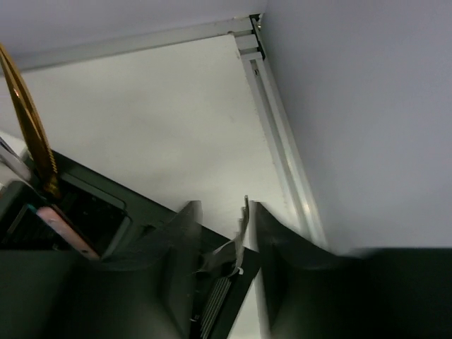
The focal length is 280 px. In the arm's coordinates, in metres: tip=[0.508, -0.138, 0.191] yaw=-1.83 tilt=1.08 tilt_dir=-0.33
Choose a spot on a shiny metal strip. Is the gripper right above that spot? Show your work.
Shiny metal strip: at (279, 134)
Spot straight below the gripper: (206, 220)
Error right in the image ≈ 0.099 m
Error up in the image ≈ 0.116 m
Image right, in the arm's axes = (cos(yaw), sin(yaw)) = (cos(-1.83), sin(-1.83)) = (-0.256, -0.967)
Image up, in the arm's axes = (-sin(yaw), cos(yaw)) = (0.967, -0.256)
Move = error right × image right + error up × image up = 0.099 × (-0.256, -0.967) + 0.116 × (0.967, -0.256) = (0.087, -0.125) m
New position = tip + move = (0.508, -0.138) + (0.087, -0.125) = (0.595, -0.263) m
Distance to move = √(0.087² + (-0.125)²) = 0.152 m
Lined up (within 0.02 m)? 0.152 ≥ 0.02, so no
